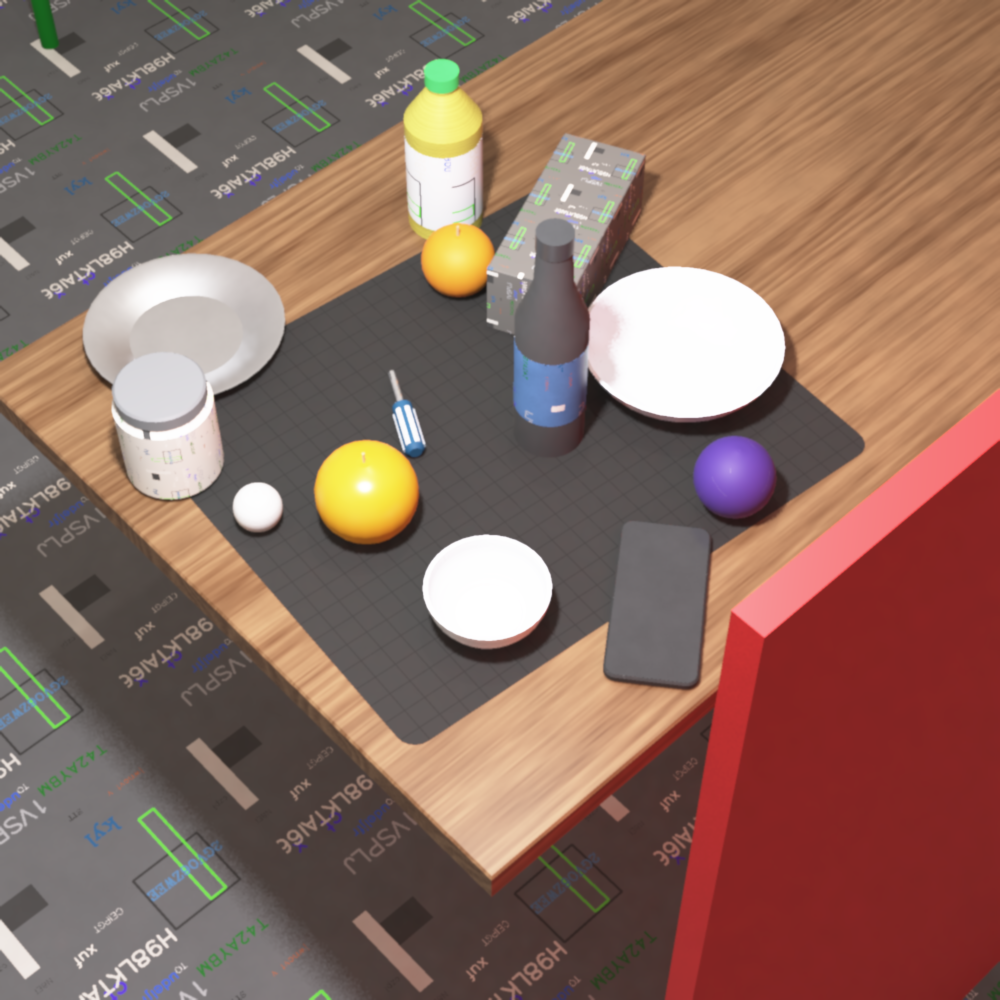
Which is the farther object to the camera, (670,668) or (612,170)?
(612,170)

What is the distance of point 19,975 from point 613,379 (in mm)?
950

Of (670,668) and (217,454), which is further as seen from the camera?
(217,454)

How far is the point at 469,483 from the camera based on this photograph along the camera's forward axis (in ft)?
5.147

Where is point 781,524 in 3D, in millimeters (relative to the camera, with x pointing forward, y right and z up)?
(1543, 230, -20)

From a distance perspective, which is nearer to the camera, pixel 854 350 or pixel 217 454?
pixel 217 454

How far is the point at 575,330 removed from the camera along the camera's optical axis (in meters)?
1.477

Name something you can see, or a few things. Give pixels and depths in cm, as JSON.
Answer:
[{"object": "box", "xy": [580, 198], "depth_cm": 167.4}, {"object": "bottle", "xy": [551, 349], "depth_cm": 148.1}]

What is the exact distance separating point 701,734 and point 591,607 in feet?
2.472

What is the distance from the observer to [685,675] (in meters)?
1.443

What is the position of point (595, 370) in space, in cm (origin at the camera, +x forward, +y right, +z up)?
(160.2, 8.1, 11.0)

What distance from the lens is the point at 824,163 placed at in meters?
1.812

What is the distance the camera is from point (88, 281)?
2657mm

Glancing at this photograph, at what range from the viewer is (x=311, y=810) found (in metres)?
2.141

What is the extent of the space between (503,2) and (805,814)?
2.204 metres

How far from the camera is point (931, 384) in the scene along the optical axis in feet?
5.372

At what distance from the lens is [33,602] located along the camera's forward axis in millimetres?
2318

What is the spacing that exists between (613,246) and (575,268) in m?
0.091
